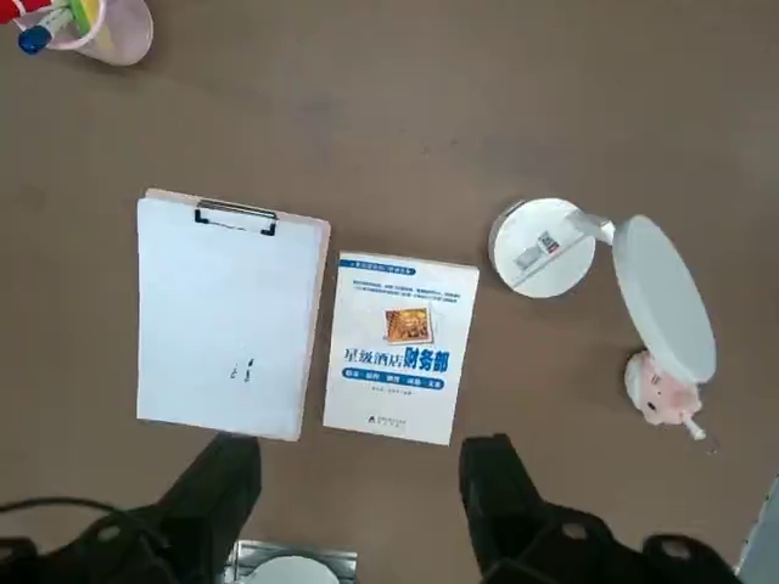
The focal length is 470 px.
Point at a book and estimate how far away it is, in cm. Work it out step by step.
Pixel: (404, 309)
Endpoints: (333, 337), (464, 356)
Apparent size = sqrt((464 - 333)^2 + (356 - 337)^2) = 132 px
True size: about 16.9 cm
Depth = focal length * true size / apparent size = 470 * 16.9 / 132 = 60.2 cm
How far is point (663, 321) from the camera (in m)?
0.286
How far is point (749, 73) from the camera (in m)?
0.521
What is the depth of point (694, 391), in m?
0.547
